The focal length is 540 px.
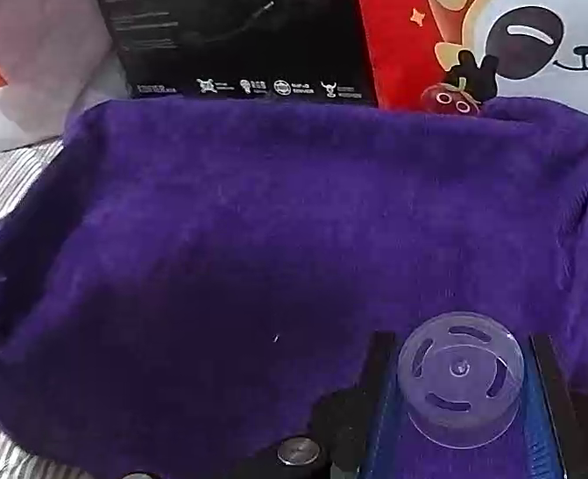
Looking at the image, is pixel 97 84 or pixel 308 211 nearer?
pixel 308 211

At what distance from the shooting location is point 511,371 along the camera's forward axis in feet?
0.340

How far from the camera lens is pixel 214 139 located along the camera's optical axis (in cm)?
32.5

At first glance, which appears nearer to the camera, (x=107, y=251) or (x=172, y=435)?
(x=172, y=435)

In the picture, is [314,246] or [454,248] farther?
[314,246]

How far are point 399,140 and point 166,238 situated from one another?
0.466ft

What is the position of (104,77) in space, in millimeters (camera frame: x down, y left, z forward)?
(-126, 163, 414)

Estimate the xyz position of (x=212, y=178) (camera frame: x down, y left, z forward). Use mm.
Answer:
(-36, 50, 324)

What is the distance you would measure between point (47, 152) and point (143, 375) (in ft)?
0.863

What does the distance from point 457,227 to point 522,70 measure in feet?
0.277

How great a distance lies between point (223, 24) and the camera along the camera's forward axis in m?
0.326

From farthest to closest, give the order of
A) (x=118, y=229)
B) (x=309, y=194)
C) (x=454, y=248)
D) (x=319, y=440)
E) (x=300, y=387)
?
1. (x=118, y=229)
2. (x=309, y=194)
3. (x=454, y=248)
4. (x=300, y=387)
5. (x=319, y=440)

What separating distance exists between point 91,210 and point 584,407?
1.066 ft

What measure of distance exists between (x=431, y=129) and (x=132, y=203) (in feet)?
0.629

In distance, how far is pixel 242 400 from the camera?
8.93 inches

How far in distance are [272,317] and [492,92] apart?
0.156 m

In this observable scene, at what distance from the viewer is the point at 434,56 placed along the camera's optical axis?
25.7 cm

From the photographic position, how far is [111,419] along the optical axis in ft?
0.785

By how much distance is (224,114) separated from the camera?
316 millimetres

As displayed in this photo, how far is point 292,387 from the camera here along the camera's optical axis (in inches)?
8.80

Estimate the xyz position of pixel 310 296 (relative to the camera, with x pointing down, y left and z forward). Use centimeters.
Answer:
(2.6, -0.7, 25.1)

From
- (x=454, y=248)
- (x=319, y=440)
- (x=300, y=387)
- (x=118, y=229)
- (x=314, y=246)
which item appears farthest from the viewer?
(x=118, y=229)

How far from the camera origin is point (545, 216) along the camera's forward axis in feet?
0.762
